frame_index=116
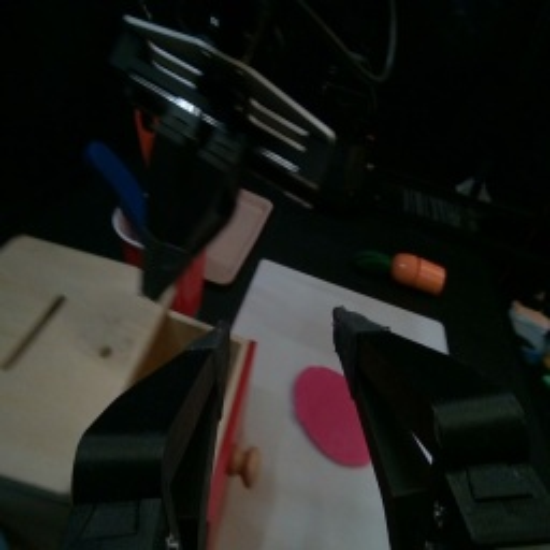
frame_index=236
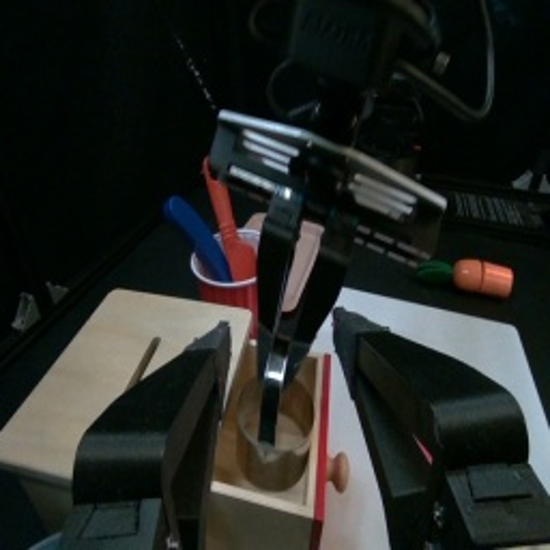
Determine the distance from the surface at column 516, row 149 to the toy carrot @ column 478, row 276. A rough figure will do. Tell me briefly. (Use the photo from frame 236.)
Looks like 0.37 m.
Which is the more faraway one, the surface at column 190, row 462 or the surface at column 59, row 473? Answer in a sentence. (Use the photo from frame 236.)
I'd go with the surface at column 59, row 473.
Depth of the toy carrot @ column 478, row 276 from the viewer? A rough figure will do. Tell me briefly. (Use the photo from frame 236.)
0.48 m or so.
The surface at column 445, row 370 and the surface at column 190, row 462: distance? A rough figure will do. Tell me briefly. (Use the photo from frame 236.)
0.08 m or so.
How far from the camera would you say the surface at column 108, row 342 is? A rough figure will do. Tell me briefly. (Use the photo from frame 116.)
0.24 m from the camera.
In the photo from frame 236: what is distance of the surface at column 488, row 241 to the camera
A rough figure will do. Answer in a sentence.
Its depth is about 0.60 m.
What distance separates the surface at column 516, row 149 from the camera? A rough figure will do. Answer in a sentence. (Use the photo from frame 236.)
The depth is 0.70 m.
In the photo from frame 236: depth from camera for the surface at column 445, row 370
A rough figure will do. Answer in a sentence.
Its depth is about 0.09 m.
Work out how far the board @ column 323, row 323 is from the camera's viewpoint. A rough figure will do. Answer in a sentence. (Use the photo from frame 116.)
I'd estimate 0.44 m.
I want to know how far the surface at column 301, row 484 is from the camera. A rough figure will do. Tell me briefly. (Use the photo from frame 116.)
0.30 m or so.
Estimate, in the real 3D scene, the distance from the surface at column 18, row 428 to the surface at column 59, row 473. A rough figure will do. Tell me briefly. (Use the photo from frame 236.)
About 0.05 m.
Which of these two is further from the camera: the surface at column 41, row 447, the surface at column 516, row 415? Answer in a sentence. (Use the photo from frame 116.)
The surface at column 41, row 447 is the farther one.
